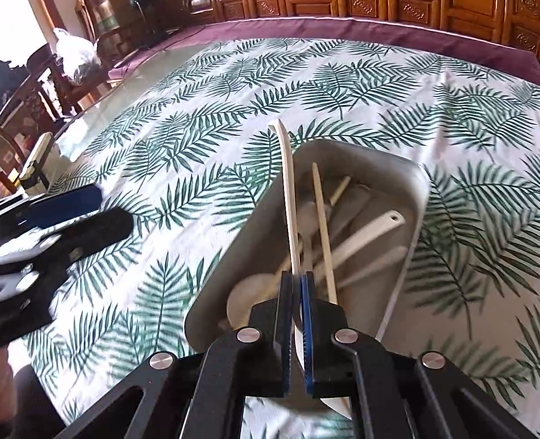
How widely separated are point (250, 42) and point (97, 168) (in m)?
0.46

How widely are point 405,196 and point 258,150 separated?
0.18 m

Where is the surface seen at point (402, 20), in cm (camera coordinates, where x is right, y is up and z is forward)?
(51.3, 80.8, 81.7)

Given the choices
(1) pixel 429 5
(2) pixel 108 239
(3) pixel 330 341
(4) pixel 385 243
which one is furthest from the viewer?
(1) pixel 429 5

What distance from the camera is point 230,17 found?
1215mm

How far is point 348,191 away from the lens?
26.2 centimetres

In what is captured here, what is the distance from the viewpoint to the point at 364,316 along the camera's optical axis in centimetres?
19.8

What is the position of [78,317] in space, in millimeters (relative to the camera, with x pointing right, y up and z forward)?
(-229, -115, 258)

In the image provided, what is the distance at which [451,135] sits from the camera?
28.2 centimetres

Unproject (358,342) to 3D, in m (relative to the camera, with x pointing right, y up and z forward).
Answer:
(0.026, -0.037, 0.075)

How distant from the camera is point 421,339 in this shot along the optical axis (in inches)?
6.96

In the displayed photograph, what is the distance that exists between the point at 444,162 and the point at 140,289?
0.36 m

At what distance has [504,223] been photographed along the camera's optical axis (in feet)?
0.67

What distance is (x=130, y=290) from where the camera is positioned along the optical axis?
0.26 meters

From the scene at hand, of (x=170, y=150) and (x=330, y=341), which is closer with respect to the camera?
(x=330, y=341)

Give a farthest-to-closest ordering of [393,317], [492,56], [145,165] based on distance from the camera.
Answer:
[492,56], [145,165], [393,317]

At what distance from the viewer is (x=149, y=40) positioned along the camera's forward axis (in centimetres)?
132.2

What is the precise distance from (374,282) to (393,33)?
93.2 cm

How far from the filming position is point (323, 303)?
97 millimetres

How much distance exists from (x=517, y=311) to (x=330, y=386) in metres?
0.21

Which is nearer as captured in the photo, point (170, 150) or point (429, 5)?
point (170, 150)

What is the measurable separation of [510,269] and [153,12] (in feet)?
6.41

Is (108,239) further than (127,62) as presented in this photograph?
No
